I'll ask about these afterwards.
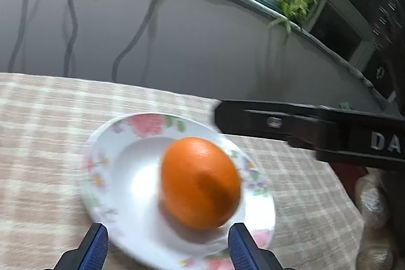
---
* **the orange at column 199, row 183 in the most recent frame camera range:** 18.2 centimeters
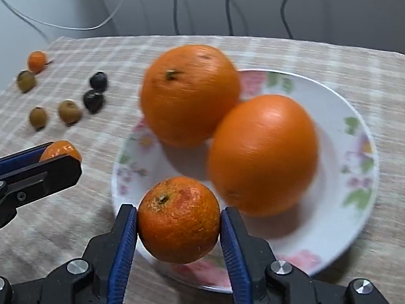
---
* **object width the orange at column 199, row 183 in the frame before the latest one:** 6.5 centimeters
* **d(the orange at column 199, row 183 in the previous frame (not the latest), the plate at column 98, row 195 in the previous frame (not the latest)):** 7.6 centimeters
